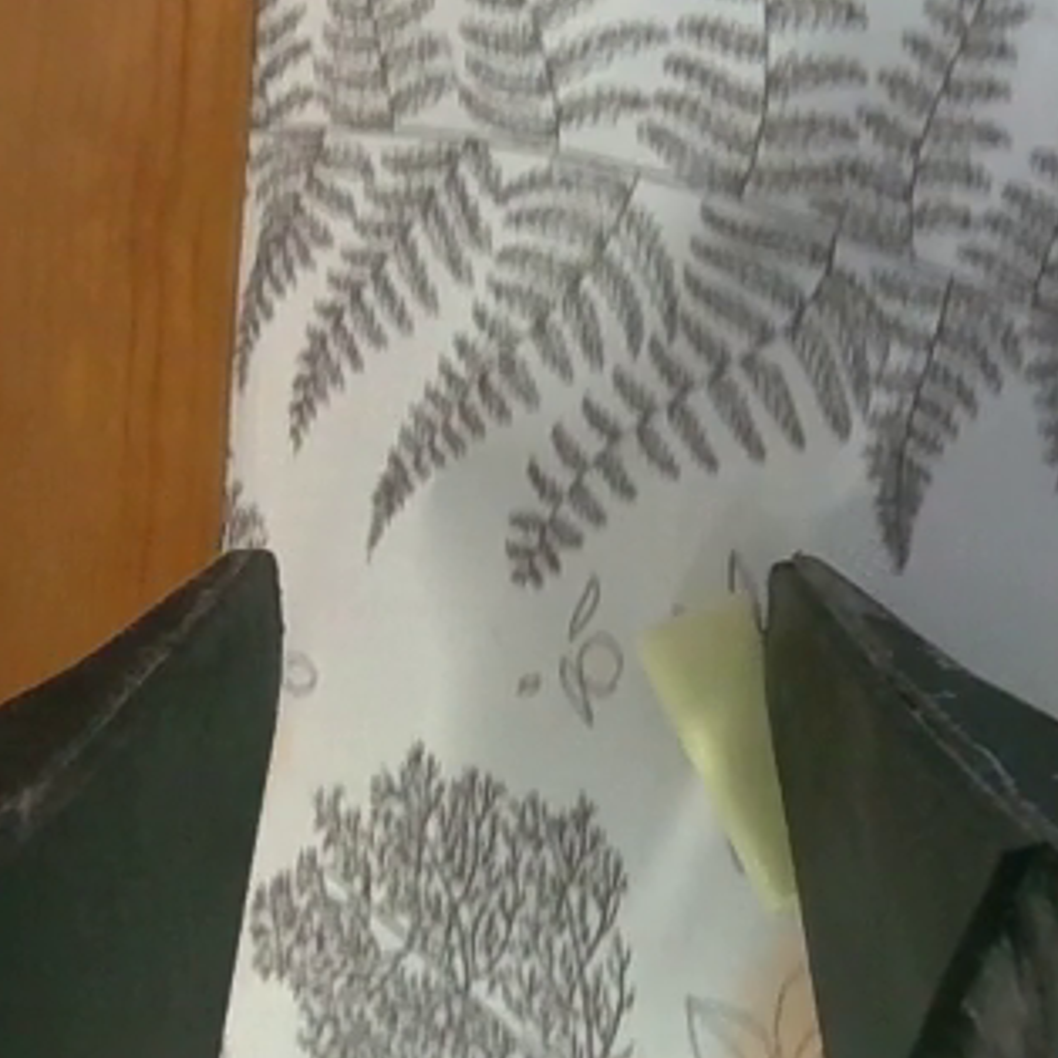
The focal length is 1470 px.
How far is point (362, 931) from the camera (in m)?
0.18
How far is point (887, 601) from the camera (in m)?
0.15
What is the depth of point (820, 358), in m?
0.15
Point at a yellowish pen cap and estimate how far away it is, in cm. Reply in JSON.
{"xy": [719, 722], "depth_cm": 15.8}
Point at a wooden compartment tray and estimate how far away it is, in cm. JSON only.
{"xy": [65, 153], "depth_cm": 17.0}
